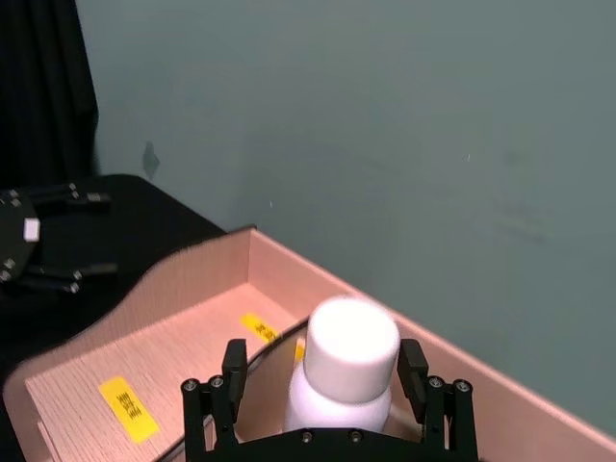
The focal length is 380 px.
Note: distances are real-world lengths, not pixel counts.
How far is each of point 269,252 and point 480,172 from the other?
196 mm

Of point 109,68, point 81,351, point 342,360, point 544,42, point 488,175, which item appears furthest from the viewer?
point 109,68

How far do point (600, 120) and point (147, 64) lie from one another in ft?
2.121

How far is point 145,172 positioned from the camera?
763 millimetres

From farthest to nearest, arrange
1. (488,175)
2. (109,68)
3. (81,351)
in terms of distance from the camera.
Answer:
(109,68), (488,175), (81,351)

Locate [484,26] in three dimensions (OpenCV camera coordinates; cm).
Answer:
(14.1, -16.2, 29.6)

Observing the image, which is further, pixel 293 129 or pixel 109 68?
pixel 109 68

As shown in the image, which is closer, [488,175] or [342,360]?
[342,360]

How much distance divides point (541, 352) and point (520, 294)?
0.187 ft

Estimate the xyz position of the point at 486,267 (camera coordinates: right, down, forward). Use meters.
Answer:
(0.168, 0.033, 0.349)

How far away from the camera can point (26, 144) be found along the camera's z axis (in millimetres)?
797

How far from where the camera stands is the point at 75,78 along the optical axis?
786mm

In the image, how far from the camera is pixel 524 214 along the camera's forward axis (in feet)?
1.035

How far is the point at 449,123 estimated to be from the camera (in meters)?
0.336

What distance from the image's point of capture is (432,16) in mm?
319

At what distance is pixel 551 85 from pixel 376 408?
269 mm

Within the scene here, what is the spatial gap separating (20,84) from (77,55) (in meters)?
0.122

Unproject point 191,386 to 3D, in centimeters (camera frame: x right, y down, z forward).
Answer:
(-4.2, 5.7, 13.8)

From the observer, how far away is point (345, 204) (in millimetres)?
442

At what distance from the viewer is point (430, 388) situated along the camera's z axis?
136mm

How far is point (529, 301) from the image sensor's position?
1.089ft

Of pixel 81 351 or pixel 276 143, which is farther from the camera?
pixel 276 143
